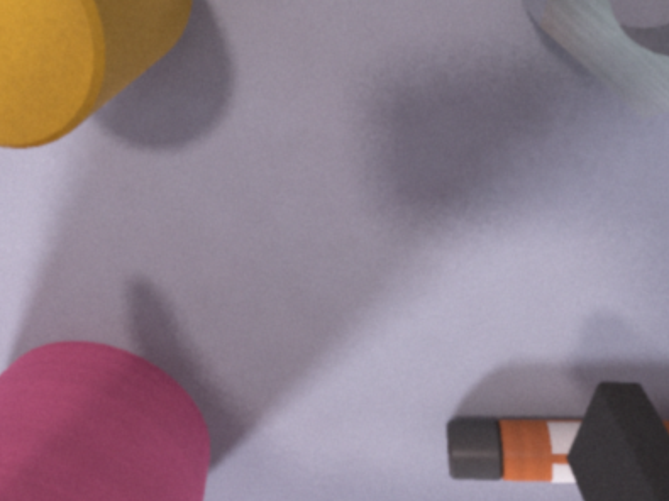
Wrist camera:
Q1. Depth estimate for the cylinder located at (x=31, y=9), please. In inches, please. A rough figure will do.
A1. 3 in

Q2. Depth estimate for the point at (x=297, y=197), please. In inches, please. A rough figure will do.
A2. 6 in

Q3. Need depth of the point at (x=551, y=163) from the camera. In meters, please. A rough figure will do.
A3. 0.14 m

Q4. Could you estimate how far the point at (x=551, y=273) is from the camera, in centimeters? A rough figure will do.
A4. 15 cm

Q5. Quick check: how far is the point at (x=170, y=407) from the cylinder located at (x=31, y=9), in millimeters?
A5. 106 mm

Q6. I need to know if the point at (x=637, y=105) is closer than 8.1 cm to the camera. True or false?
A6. false

